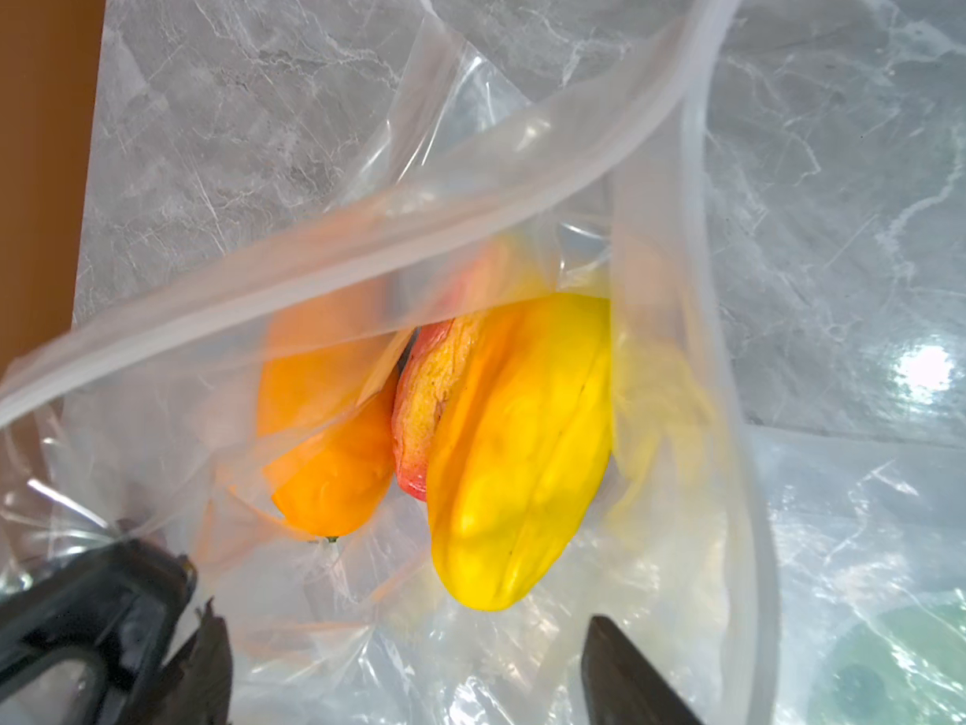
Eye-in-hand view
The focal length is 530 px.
In the photo, the yellow mango at (520, 447) is found to the right of the gripper.
Measured along the approach axis, the fingertips are short of the yellow mango at (520, 447) by 8.0 cm.
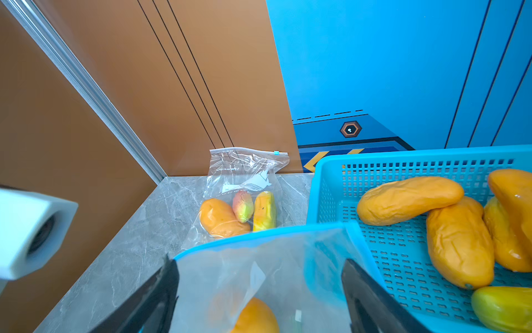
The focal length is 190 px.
In the photo, the basket at (328, 184) is found to the right of the gripper.
Measured along the approach axis, the fingertips are short of the basket at (328, 184) by 27.8 cm.
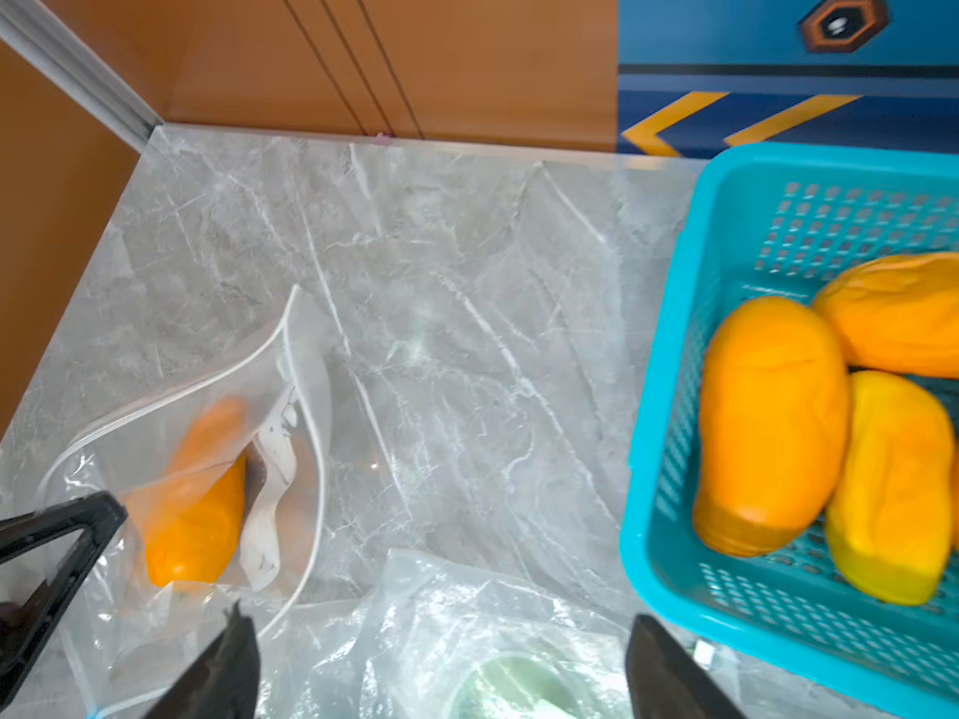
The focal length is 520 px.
In the photo, the mango at (198, 513) is found to the left of the gripper.
Measured along the approach axis, the fingertips are short of the teal basket at (665, 475) by 17.8 cm.
